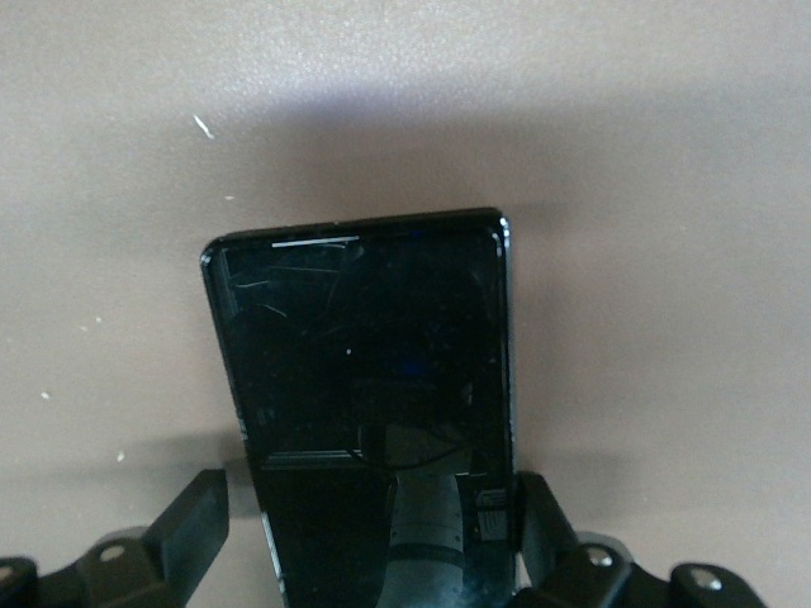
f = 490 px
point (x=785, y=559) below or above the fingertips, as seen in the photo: below
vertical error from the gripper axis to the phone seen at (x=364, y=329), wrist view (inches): up: 2.3
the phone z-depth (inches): 4.5
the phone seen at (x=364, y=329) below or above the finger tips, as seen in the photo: above
